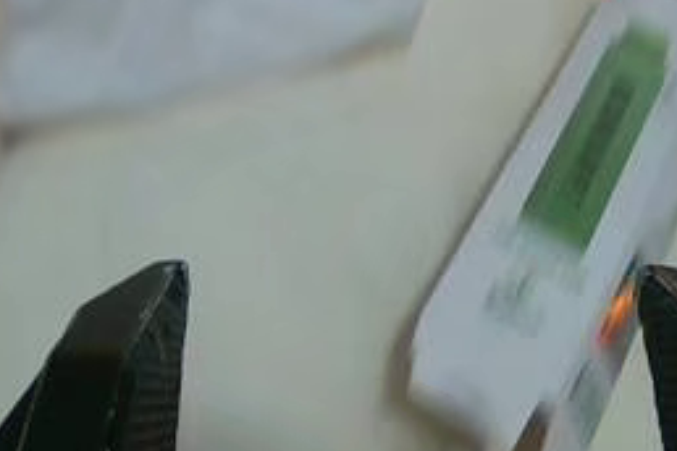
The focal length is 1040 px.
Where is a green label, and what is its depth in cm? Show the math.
Pixel: (581, 171)
Opposite edges: (570, 118), (631, 148)
Size in the image = sqrt((631 - 570)**2 + (148 - 118)**2) = 68 px
Actual size ~ 1.5 cm
Distance = focal length * actual size / size in the image = 1040 * 1.5 / 68 = 22.9 cm
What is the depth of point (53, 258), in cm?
21.7
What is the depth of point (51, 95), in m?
0.222
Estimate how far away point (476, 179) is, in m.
0.244
